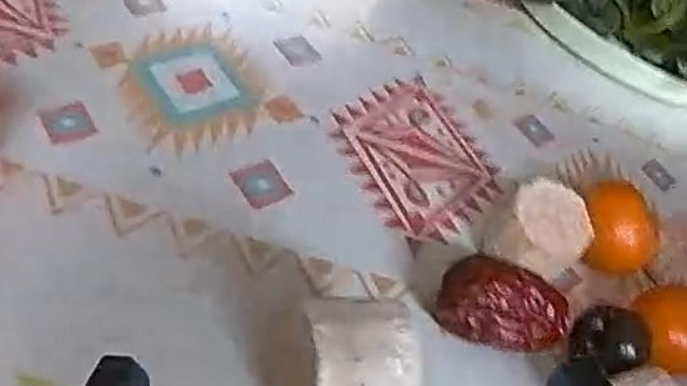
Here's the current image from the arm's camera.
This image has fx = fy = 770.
If the robot grabbed the orange at 681,321 when it meant to grab the wrinkled date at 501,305, did it err to the right or left?
right
To correct an aim that landed on the wrinkled date when the orange at 681,321 was the target, which way in the image should it move, right or left?
right
